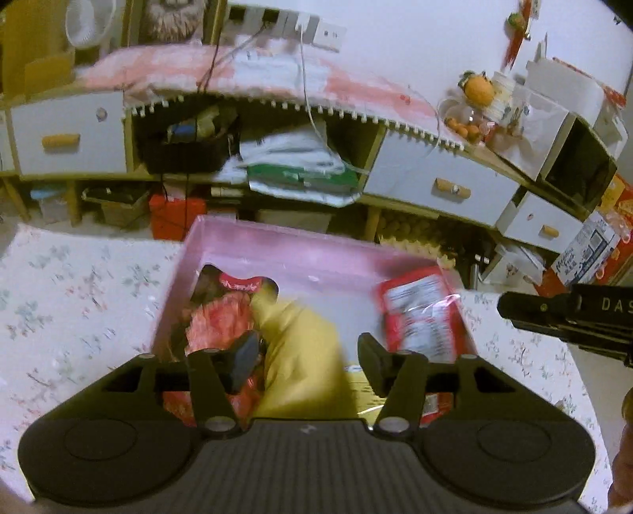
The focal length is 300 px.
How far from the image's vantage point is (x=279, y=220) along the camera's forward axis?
0.745 metres

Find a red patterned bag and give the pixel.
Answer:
(222,320)

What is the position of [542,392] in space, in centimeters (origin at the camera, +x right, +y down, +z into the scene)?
(28.4, 14.7, 24.8)

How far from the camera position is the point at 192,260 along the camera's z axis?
0.801 feet

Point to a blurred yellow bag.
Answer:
[305,348]

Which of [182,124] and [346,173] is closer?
[182,124]

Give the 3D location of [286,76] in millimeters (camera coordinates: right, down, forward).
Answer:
(-42, -383, 490)

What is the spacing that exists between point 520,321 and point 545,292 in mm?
1211

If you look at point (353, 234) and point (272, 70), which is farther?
point (353, 234)

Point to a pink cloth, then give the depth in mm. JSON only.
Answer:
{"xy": [245, 71], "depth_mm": 471}

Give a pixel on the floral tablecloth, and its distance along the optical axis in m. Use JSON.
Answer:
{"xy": [79, 285], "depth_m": 0.211}

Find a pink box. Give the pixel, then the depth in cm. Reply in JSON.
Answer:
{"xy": [277, 237], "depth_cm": 27.4}

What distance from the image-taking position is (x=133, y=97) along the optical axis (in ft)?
1.400

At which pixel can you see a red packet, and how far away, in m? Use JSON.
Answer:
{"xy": [419, 316], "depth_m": 0.243}

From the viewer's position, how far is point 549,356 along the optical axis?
0.964 ft

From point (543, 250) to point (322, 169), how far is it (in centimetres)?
91.5

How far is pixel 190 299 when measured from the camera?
0.752 ft

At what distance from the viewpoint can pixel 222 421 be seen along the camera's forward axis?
6.0 centimetres

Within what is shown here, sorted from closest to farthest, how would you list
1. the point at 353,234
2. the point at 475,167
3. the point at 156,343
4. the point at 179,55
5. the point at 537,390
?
1. the point at 156,343
2. the point at 537,390
3. the point at 179,55
4. the point at 475,167
5. the point at 353,234

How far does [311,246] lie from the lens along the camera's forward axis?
282 millimetres

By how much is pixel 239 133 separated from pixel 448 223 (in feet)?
2.443

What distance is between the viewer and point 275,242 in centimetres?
27.7

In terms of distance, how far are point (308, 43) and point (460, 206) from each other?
0.604 metres
